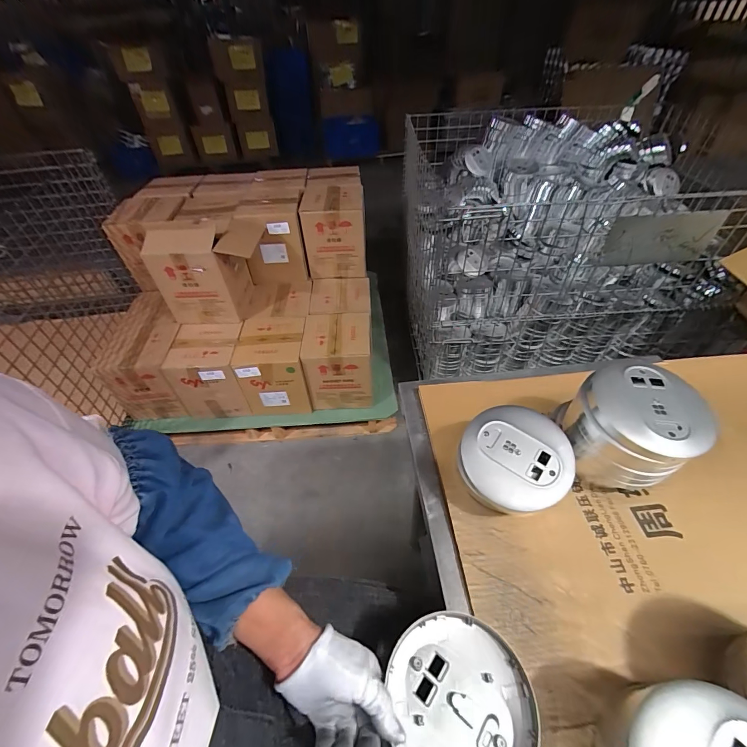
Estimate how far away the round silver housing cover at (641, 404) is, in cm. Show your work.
Opposite edges: (583, 382), (717, 436)
Actual span ≈ 17.3 cm
Span in pixels = √((717 - 583)² + (436 - 382)²) = 144 px
Focal length ≈ 350 px
Depth = focal length × actual span / span in pixels = 350 × 17.3 / 144 = 42.0 cm
